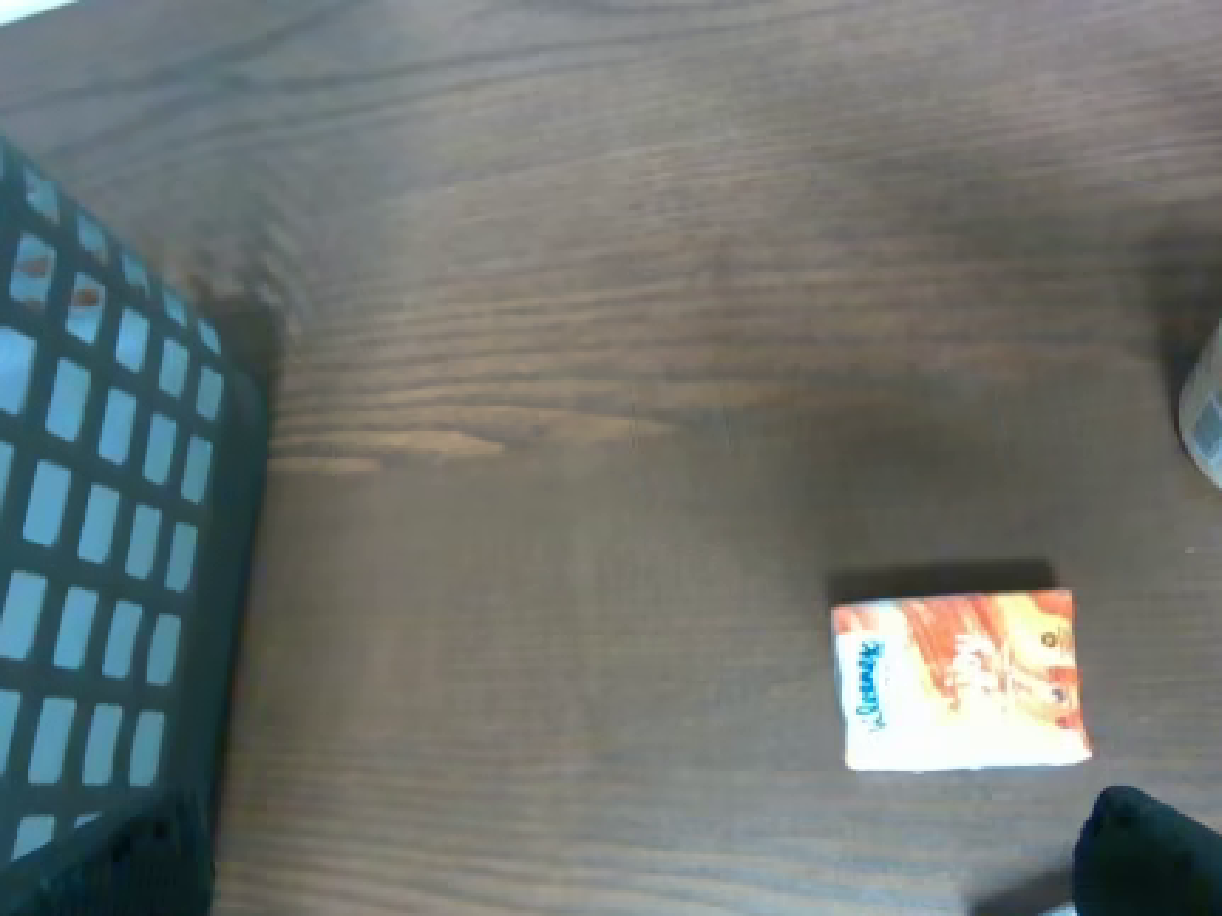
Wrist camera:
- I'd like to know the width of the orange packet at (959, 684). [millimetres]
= 71
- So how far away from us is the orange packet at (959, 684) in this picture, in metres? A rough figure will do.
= 0.28
